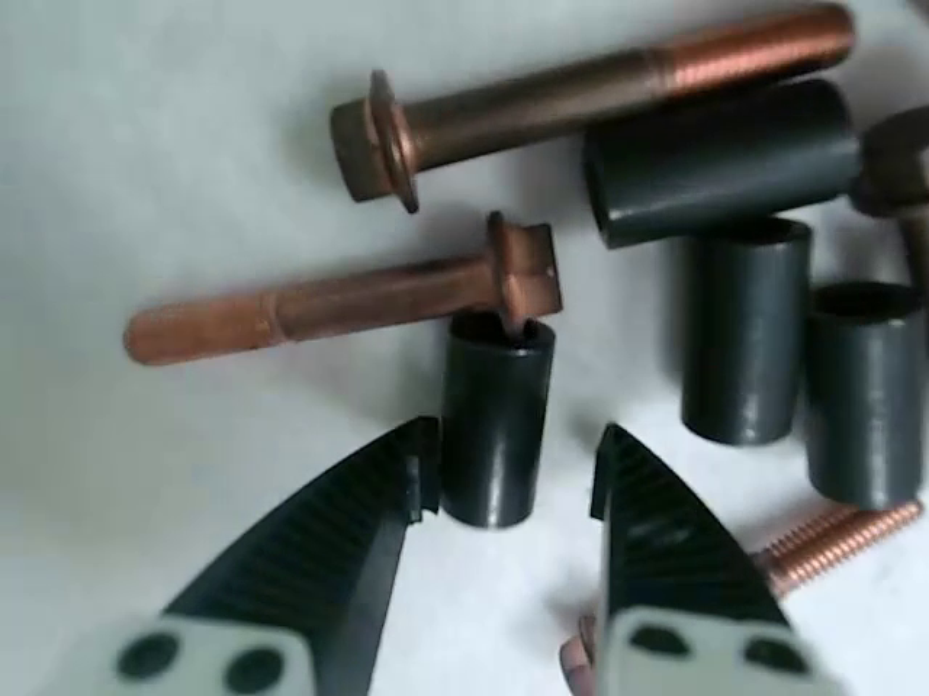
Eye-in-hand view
The bolt is how far from the camera?
5.4 inches.
What length does the black sleeve have?
1.7 inches.
Guess how far the table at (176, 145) is from the lens.
5.4 inches.
how wide would u say the black sleeve is
0.8 inches.
